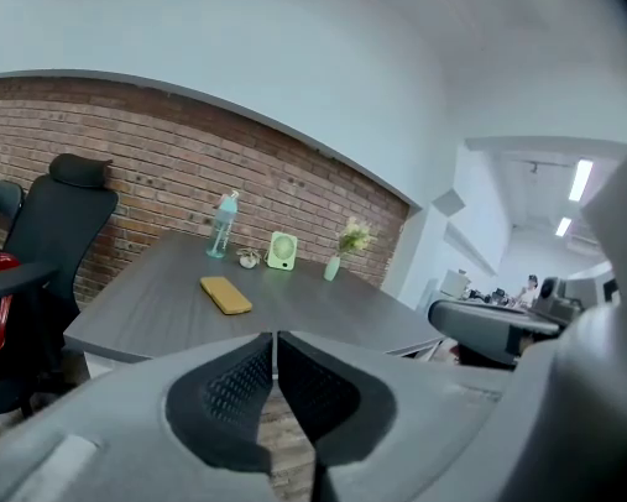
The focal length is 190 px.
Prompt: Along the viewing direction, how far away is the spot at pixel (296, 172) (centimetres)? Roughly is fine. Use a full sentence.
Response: The spot at pixel (296, 172) lies at roughly 103 centimeters from the camera.

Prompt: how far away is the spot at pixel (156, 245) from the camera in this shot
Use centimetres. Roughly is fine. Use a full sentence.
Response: Relative to the camera, the spot at pixel (156, 245) sits at a depth of 53 centimeters.

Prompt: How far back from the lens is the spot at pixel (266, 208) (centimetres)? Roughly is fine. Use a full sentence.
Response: The spot at pixel (266, 208) appears at a camera distance of 100 centimeters.

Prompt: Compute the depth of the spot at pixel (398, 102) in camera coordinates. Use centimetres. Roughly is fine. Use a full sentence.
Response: In this image, the depth of the spot at pixel (398, 102) is roughly 110 centimeters.

